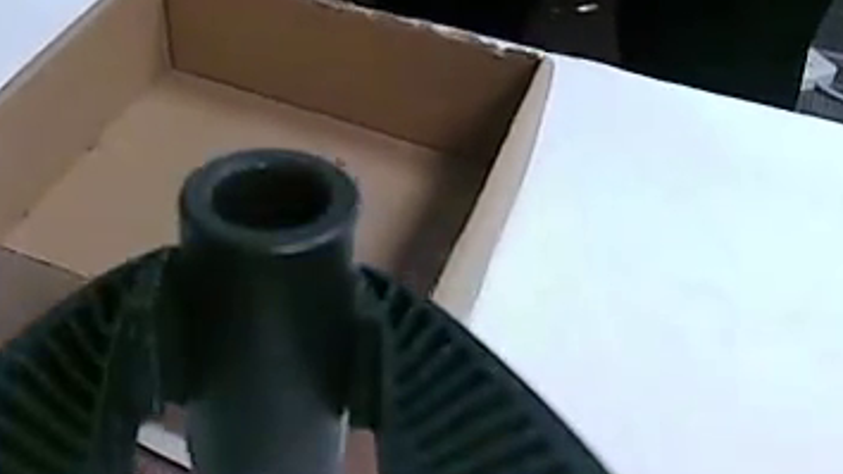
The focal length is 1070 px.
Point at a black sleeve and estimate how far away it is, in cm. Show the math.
Location: (267, 327)
Edges: (161, 334), (365, 314)
Size in pixels = sqrt((365 - 161)^2 + (334 - 314)^2) = 205 px
Physical size: about 2.5 cm
Distance from the camera = focal length * physical size / size in pixels = 1070 * 2.5 / 205 = 13.0 cm
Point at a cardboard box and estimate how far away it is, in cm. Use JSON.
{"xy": [132, 153], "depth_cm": 38.8}
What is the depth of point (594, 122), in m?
0.416
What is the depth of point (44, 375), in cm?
11.1
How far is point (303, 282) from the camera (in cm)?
12.1
